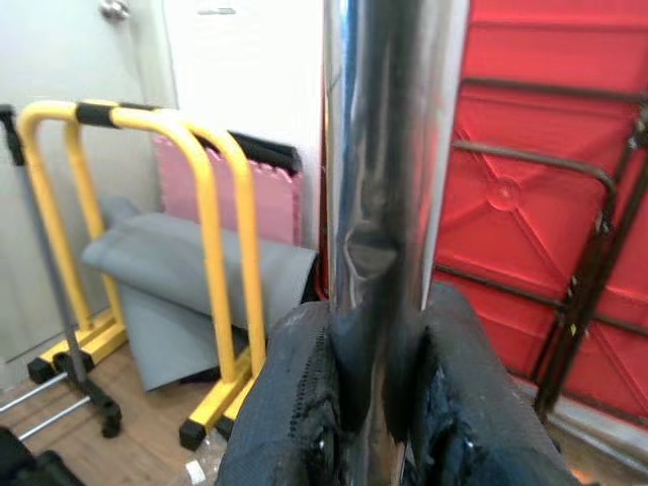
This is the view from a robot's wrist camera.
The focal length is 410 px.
Where along the depth axis is the surface at (95, 383), counting from the camera, in millimetres? -> 1050
What's the depth to the surface at (510, 273), in millimetres? -> 857
Measure the straight-line distance from the surface at (95, 383) to the surface at (45, 390). I need it in millimetres. -> 194
The surface at (562, 254) or the surface at (163, 71): which one is farther away from the camera? -> surface at (163, 71)
